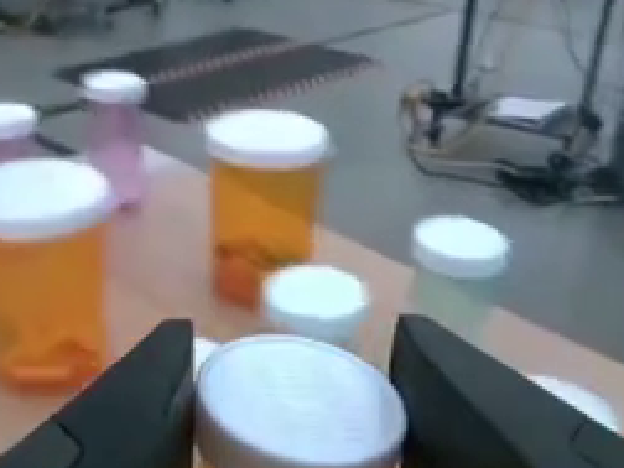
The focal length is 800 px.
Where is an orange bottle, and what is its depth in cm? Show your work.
Position in the image: (268, 147)
Edges: (211, 209), (318, 209)
Apparent span = 318 - 211 = 107 px
Real span ≈ 4.0 cm
Distance = focal length · real span / apparent span = 800 · 4.0 / 107 = 29.9 cm
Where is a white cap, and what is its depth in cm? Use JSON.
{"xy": [295, 407], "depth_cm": 9.7}
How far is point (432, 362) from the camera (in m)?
0.088
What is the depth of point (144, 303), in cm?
31.7
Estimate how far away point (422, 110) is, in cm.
298.0
